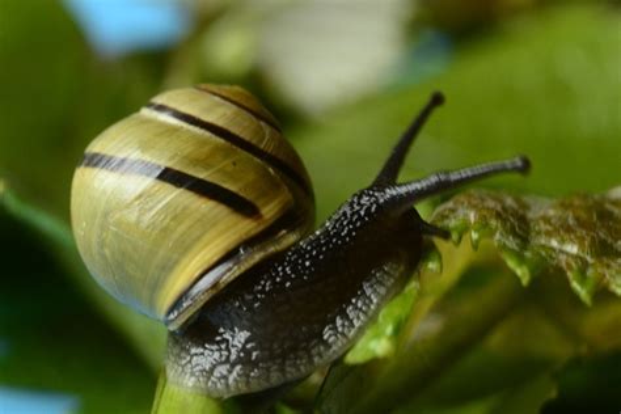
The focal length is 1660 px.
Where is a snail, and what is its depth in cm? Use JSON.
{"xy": [244, 239], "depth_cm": 13.3}
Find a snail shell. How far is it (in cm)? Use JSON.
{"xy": [186, 198], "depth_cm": 13.3}
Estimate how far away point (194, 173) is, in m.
0.133
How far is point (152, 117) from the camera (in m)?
0.138
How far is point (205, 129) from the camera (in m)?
0.136
